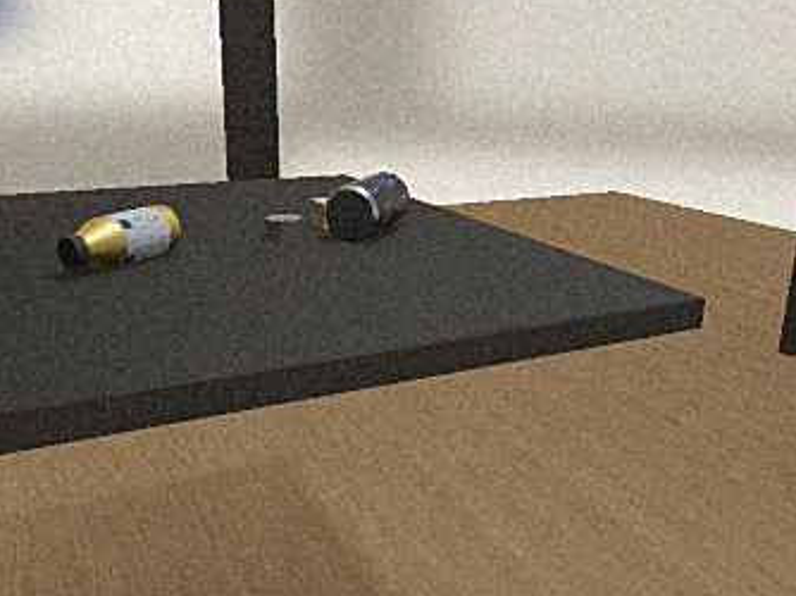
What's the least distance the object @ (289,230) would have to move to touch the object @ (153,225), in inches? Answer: 4.3 inches.
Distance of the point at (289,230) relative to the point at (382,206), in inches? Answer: 4.3 inches.
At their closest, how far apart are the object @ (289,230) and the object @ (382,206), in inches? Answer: 1.1 inches.
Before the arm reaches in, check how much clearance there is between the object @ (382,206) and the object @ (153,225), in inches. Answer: 6.5 inches.
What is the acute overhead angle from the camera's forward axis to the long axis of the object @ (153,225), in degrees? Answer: 27 deg.
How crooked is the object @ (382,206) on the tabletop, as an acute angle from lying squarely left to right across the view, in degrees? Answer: 71 deg.
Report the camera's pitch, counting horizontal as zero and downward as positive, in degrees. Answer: 17 deg.
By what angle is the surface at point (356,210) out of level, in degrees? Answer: 90 deg.
